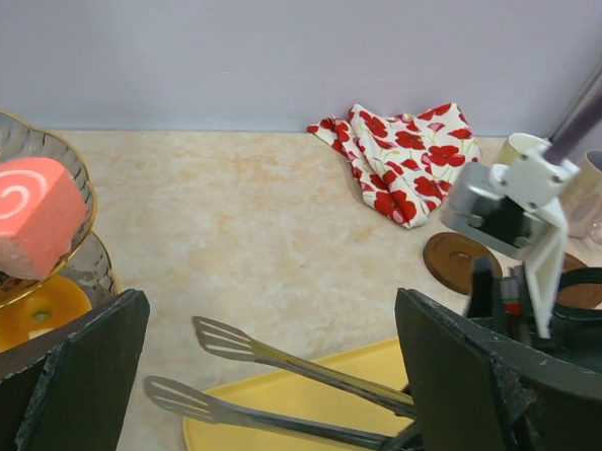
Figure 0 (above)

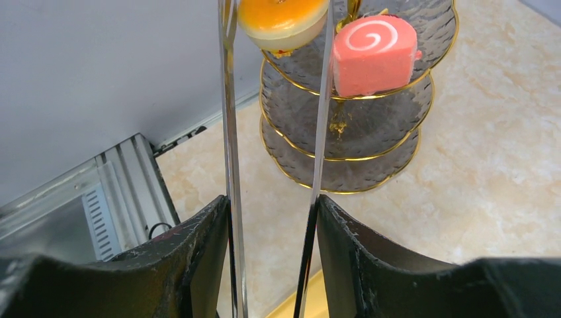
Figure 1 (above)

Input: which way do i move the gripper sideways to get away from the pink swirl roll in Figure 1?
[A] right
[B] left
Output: B
